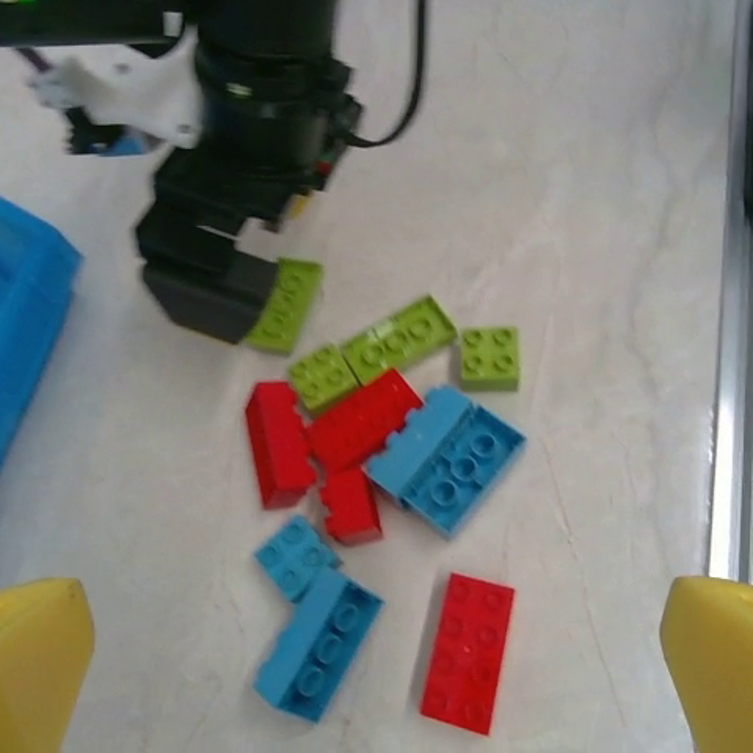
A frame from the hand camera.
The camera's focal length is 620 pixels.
If the arm slides the small blue brick at pixel (294, 556) to the left in the image, does that move it toward or away from the red lego at pixel (465, 667)?
away from
Tap the small blue brick at pixel (294, 556) on its right side, camera view. Does the small blue brick at pixel (294, 556) end up closer or farther, relative to the red lego at pixel (465, 667)?
farther
